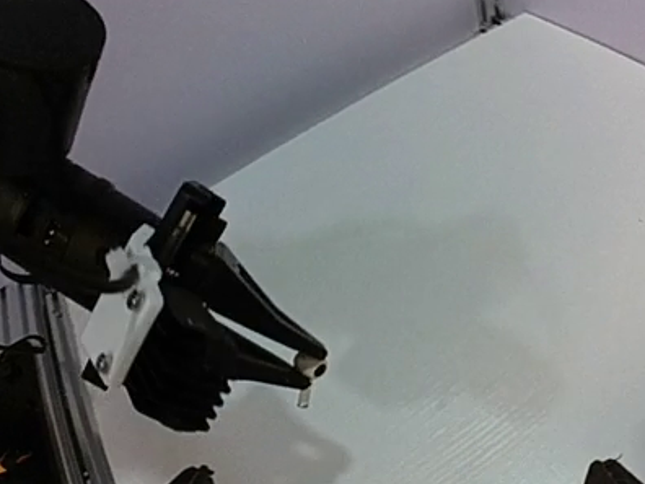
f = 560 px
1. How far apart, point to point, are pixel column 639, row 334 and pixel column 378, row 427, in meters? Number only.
0.207
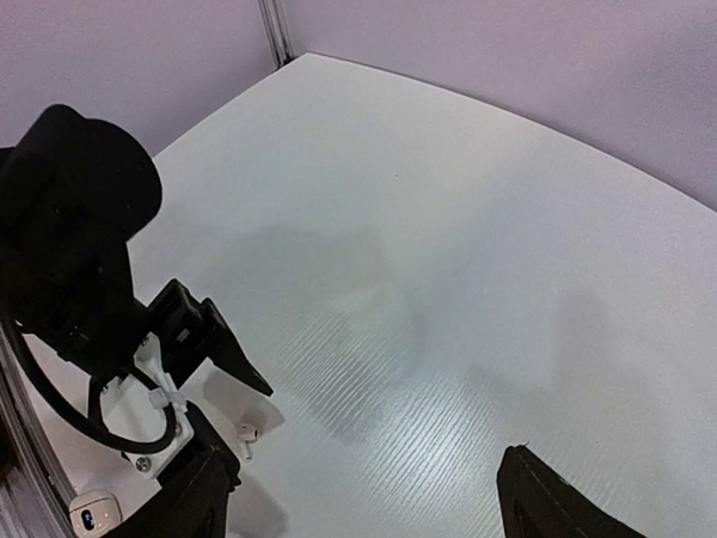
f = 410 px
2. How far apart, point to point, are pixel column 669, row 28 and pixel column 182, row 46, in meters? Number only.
0.703
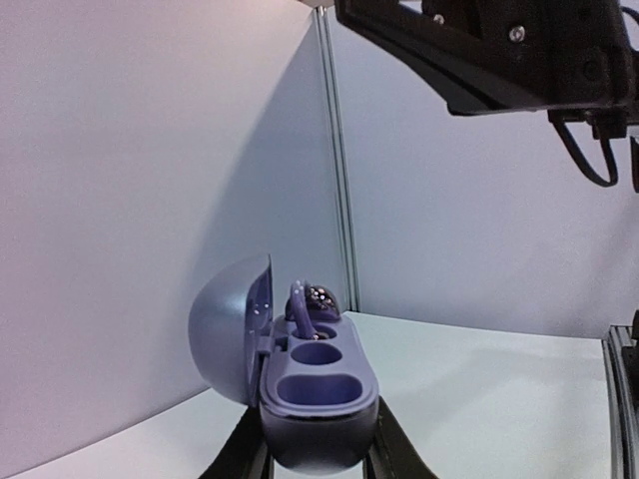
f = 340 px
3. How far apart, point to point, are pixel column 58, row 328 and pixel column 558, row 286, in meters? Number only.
0.995
